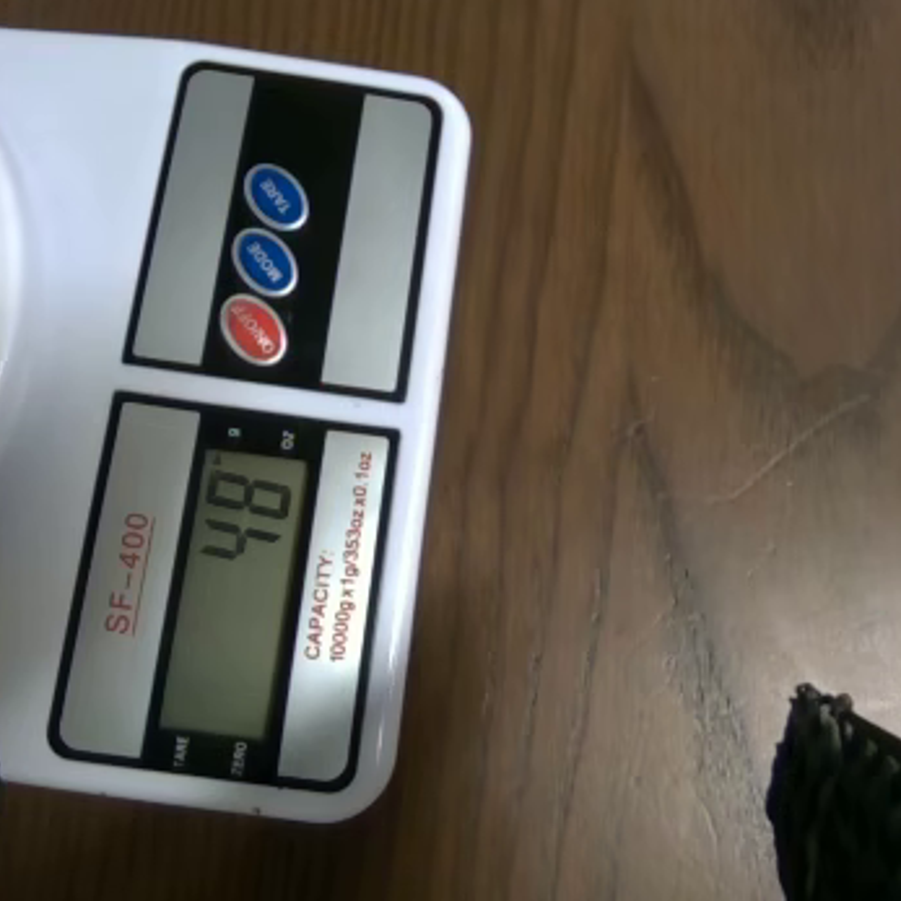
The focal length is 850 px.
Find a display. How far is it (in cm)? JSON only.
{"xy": [245, 520], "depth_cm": 16.0}
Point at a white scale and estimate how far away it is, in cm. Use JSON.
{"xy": [159, 211], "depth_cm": 17.1}
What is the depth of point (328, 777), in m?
0.151
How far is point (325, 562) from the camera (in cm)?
15.9
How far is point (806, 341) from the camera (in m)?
0.179
